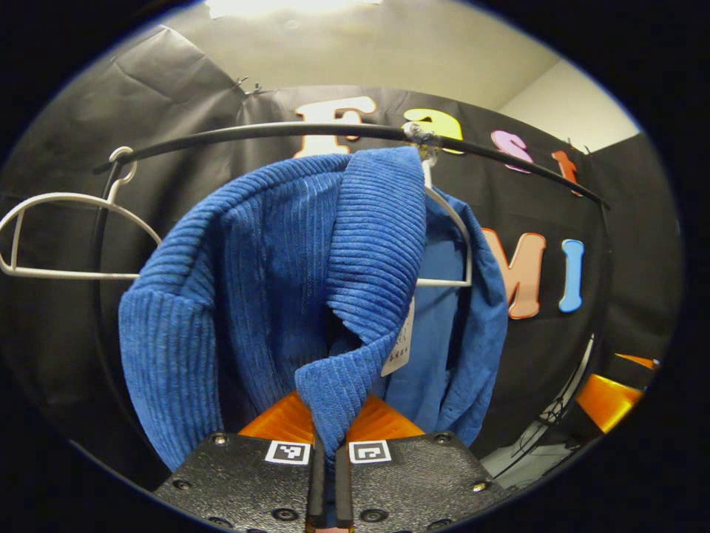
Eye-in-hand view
<question>So how far away from us is the spot at (429,380) in this picture?</question>
<answer>Approx. 26.5 centimetres</answer>
<question>So how far away from us is the spot at (471,236) in this picture?</question>
<answer>Approx. 27.6 centimetres</answer>
<question>So how far away from us is the spot at (438,352) in this picture?</question>
<answer>Approx. 26.9 centimetres</answer>
<question>So how far away from us is the spot at (513,303) in this picture?</question>
<answer>Approx. 59.4 centimetres</answer>
<question>So how far away from us is the spot at (205,303) in this picture?</question>
<answer>Approx. 8.2 centimetres</answer>
<question>So how far away from us is the spot at (181,210) in this picture?</question>
<answer>Approx. 45.6 centimetres</answer>
<question>Roughly how far is the spot at (495,207) from the spot at (181,210) in the actual scene?</question>
<answer>Approx. 87.4 centimetres</answer>
<question>What's the depth to the spot at (495,207)?</question>
<answer>Approx. 61.1 centimetres</answer>
